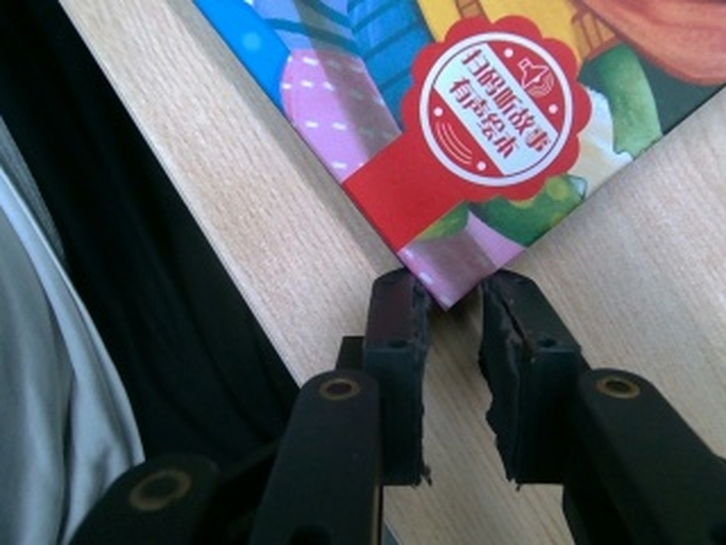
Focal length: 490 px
| the red round seal depth (from camera) | 8.4 cm |
| distance from camera to the spot at pixel [659, 194] | 10.4 cm |
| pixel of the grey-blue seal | No grey-blue seal visible |
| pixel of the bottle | No bottle in this image |
